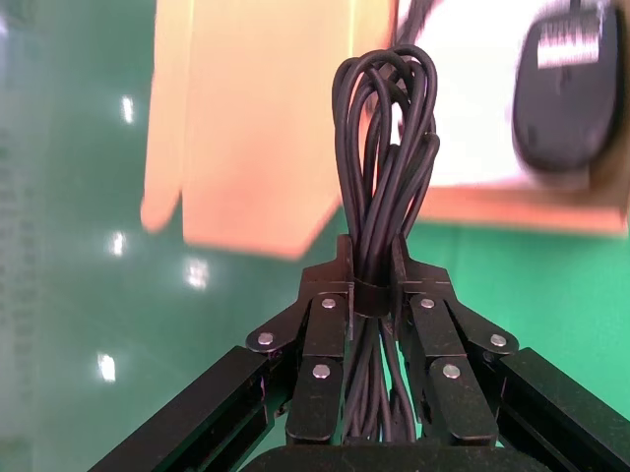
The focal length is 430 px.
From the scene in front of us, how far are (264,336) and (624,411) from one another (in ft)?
0.831

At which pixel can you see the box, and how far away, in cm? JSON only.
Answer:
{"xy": [532, 210], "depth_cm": 25.7}

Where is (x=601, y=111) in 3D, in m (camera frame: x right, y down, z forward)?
(0.157, -0.069, 0.223)

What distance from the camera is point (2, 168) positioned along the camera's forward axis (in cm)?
69.6

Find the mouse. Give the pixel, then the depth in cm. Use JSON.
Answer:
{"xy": [564, 98], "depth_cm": 23.8}

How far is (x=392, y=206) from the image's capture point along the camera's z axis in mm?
152

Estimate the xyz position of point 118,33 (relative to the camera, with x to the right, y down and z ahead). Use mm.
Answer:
(-240, -249, 547)

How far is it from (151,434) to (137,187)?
501 millimetres

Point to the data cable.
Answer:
[386,147]

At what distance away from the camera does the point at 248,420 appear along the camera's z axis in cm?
9.7

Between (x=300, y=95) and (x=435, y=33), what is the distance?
0.387 ft

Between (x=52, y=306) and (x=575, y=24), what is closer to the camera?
(x=575, y=24)

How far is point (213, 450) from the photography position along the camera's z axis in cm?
8.7

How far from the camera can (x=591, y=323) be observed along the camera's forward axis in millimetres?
251

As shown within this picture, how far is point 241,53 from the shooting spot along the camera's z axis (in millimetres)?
398

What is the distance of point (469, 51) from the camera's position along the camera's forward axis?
0.923 feet

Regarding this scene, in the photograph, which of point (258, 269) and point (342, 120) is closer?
point (342, 120)

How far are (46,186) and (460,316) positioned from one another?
719 millimetres

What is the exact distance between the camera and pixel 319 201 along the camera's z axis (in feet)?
1.146

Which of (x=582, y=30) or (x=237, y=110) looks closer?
(x=582, y=30)
